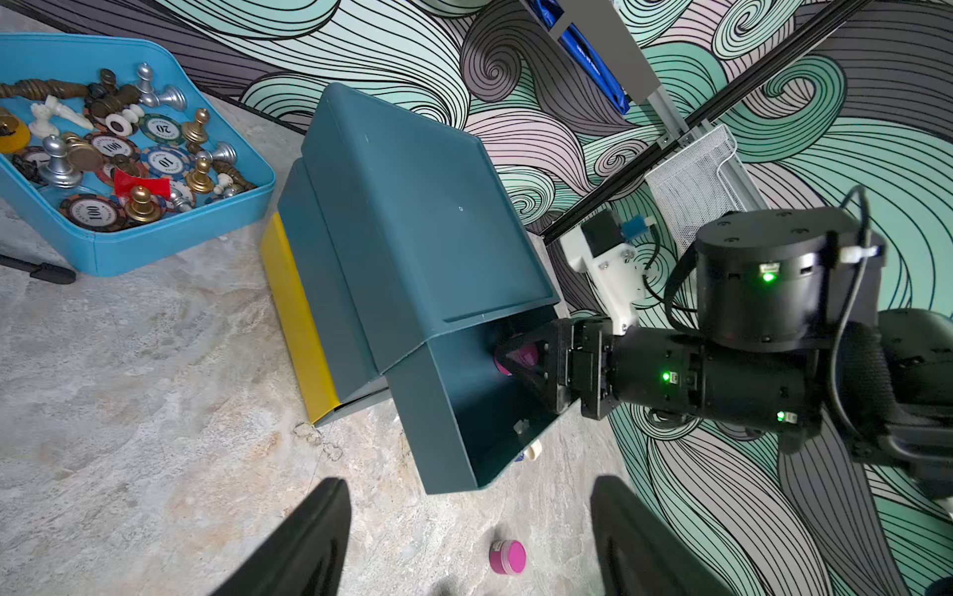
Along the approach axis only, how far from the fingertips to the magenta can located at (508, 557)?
The magenta can located at (508, 557): 16.6 cm.
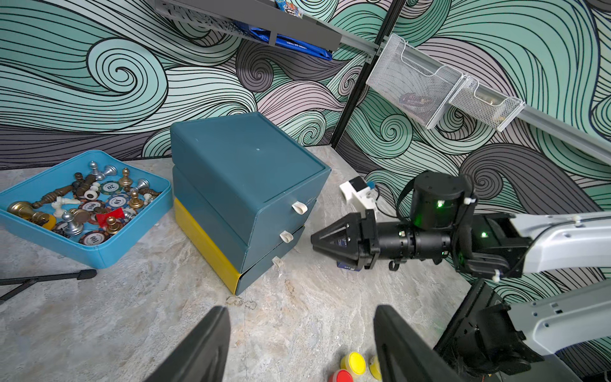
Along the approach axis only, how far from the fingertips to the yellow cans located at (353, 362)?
The yellow cans located at (353, 362): 13.7 cm.
